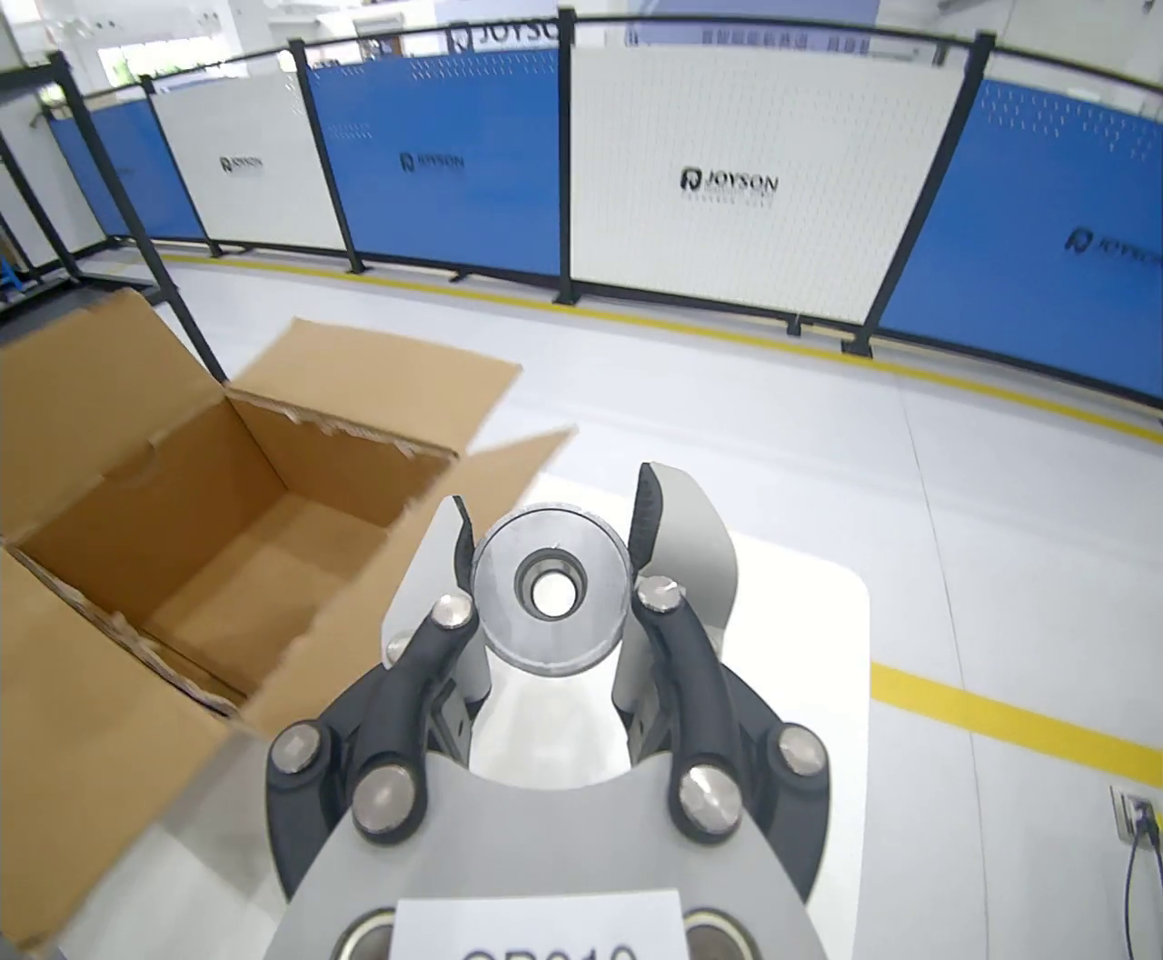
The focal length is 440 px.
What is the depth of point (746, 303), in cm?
225.7
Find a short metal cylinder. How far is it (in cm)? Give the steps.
Location: (507, 583)
Endpoints: (542, 675), (560, 504)
Apparent span = √((560 − 542)² + (675 − 504)²) = 172 px
Physical span ≈ 4.2 cm
Depth = focal length × physical span ÷ apparent span = 440 × 4.2 ÷ 172 = 10.7 cm
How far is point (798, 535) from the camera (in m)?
1.268
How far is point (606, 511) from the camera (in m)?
0.514
